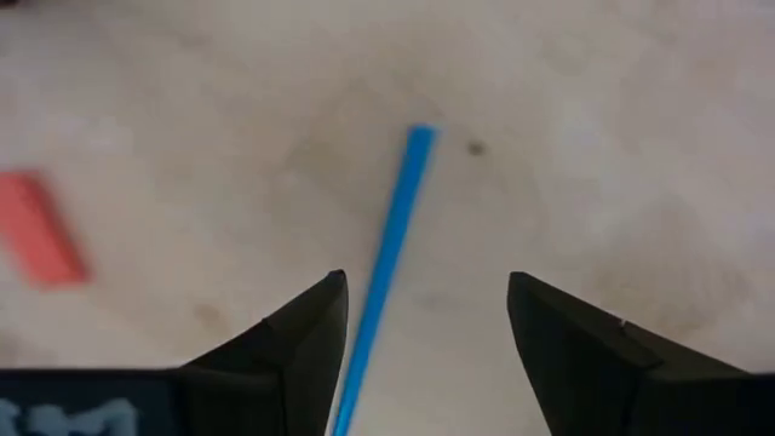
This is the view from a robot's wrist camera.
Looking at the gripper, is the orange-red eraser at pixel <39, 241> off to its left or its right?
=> left
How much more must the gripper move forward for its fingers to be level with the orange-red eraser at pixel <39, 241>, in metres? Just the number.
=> 0.041
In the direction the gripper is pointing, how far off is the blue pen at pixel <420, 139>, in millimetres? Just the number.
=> 41
